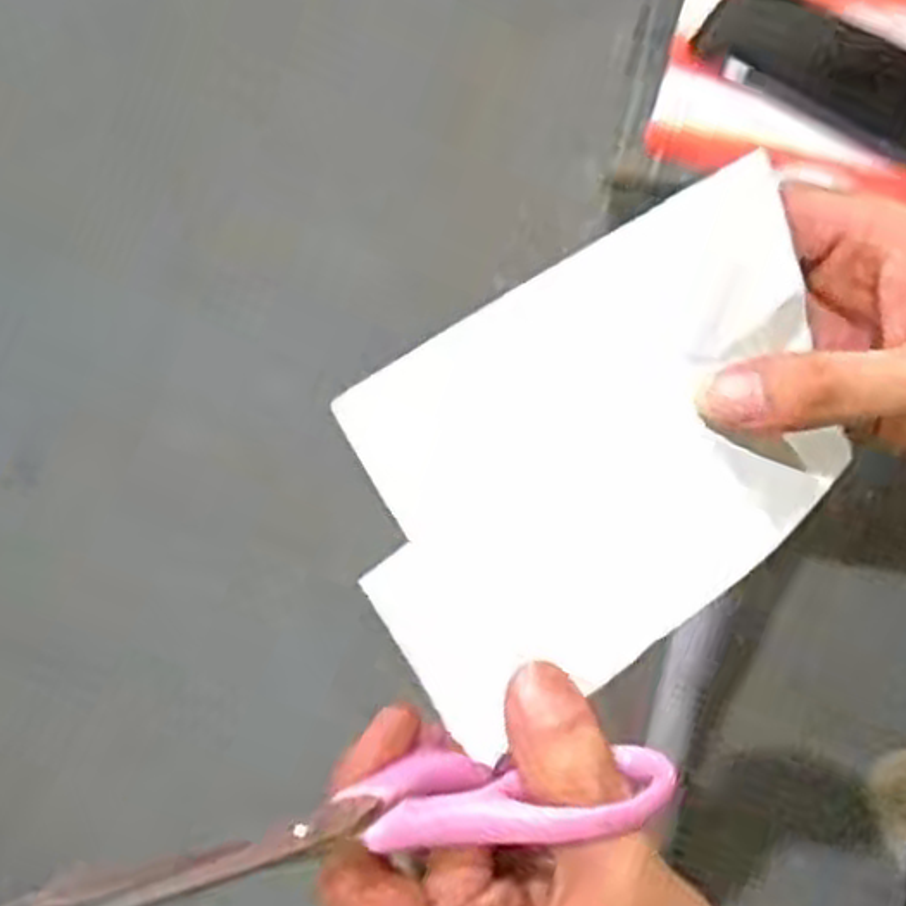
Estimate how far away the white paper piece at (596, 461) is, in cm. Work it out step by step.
Opposite edges: (361, 588), (807, 315)
True span ≈ 13.7 cm
Span in the image = √((807 − 361)² + (588 − 315)²) = 523 px
Focal length ≈ 1210 px
Distance from the camera = focal length × true span / span in the image = 1210 × 13.7 / 523 = 31.7 cm
